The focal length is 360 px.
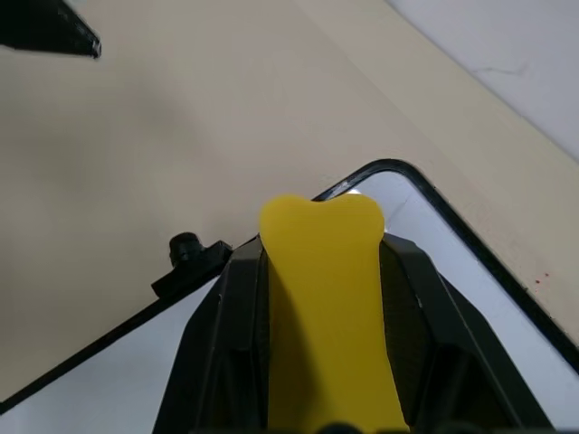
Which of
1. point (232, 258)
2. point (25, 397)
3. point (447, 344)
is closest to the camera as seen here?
point (447, 344)

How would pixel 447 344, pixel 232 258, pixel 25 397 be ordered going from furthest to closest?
1. pixel 25 397
2. pixel 232 258
3. pixel 447 344

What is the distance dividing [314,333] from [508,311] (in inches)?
2.42

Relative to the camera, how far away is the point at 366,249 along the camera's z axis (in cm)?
9.0

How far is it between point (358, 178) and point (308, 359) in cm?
7.1

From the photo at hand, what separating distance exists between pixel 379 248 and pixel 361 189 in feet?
0.14

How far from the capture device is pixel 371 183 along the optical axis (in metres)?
0.13

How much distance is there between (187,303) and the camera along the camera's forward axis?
0.14 metres

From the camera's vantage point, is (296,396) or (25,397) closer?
(296,396)

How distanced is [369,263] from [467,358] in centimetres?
3.3

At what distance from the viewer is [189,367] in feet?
0.20

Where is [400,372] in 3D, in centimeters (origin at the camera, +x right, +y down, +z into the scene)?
(2.5, 3.3, 7.6)

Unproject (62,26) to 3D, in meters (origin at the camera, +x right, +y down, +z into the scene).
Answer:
(-0.069, -0.059, 0.109)

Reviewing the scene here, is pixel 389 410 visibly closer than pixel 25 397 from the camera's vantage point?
Yes

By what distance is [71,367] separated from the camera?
0.14 metres

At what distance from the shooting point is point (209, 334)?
0.215 feet

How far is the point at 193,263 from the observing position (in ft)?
0.46

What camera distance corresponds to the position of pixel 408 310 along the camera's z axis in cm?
7.2

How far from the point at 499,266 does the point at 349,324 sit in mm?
66

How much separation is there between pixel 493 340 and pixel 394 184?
7.2 cm

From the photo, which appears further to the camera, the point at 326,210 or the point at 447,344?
the point at 326,210

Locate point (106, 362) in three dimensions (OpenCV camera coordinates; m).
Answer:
(-0.071, 0.058, 0.140)

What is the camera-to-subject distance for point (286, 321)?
0.282 ft
